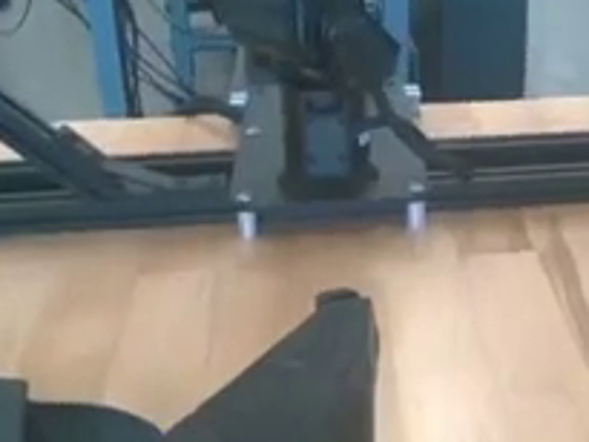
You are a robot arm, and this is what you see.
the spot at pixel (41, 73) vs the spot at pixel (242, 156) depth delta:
1562 millimetres
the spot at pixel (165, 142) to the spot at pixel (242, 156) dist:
118 millimetres
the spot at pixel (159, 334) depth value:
510 millimetres
